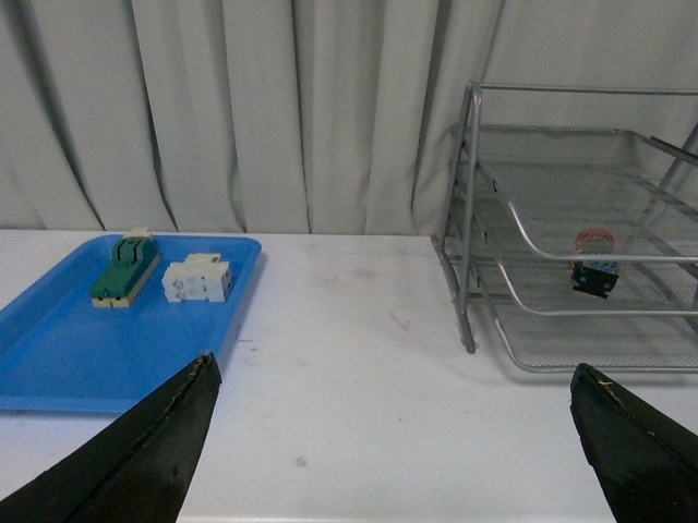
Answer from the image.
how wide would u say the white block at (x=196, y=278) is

8.5 centimetres.

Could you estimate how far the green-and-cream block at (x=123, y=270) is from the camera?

58.5 centimetres.

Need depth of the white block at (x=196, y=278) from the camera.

56.0 centimetres.

